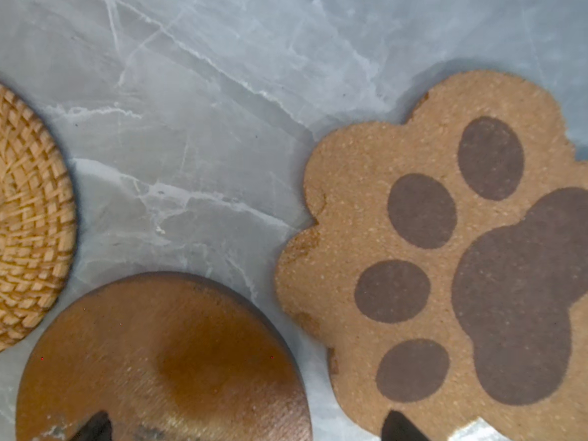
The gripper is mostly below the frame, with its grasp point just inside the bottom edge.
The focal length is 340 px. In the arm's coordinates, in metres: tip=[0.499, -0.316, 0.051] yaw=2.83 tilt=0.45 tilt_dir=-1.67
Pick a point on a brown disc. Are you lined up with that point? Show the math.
Brown disc: at (164, 362)
Spot straight below the gripper: (250, 397)
Gap right in the picture ≈ -0.031 m
Gap up in the picture ≈ 0.010 m
Picture right, in the arm's axes = (cos(yaw), sin(yaw)) = (cos(2.83), sin(2.83)) = (-0.952, 0.307)
Picture up, in the arm's axes = (-sin(yaw), cos(yaw)) = (-0.307, -0.952)
Move = gap right × picture right + gap up × picture up = -0.031 × (-0.952, 0.307) + 0.010 × (-0.307, -0.952) = (0.026, -0.019) m
Goal = tip + move = (0.499, -0.316) + (0.026, -0.019) = (0.525, -0.335) m
Distance to move = √(0.026² + (-0.019)²) = 0.032 m
Lined up (within 0.02 m)? 0.032 ≥ 0.02, so no
